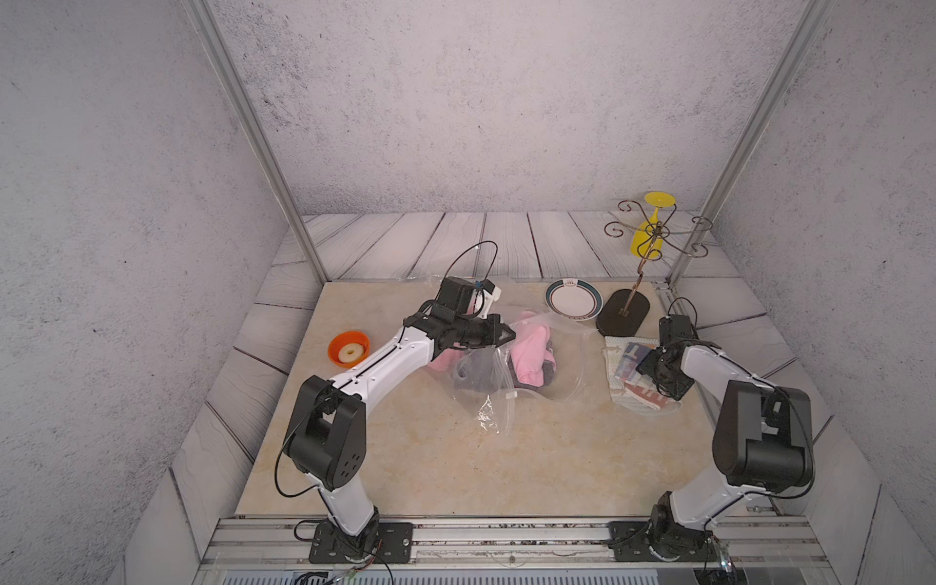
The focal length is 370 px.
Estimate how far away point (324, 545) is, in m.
0.742
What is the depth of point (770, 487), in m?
0.494
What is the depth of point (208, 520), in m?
0.739
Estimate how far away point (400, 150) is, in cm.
94.4
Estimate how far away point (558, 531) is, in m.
0.768
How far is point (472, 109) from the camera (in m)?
0.869
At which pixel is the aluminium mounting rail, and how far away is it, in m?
(791, 542), 0.756 m
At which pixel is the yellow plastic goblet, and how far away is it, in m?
(647, 239), 0.891 m
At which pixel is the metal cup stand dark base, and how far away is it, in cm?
(630, 308), 111.1 cm
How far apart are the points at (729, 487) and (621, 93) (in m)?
0.809
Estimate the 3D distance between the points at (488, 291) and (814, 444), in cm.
74.2
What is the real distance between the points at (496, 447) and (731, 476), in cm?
50.6
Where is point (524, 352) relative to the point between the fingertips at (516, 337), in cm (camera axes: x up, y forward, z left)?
-4.1, 5.7, -2.4
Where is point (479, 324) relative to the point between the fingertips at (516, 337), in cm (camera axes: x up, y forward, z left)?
3.1, -7.9, 8.4
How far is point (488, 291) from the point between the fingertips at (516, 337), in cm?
12.7
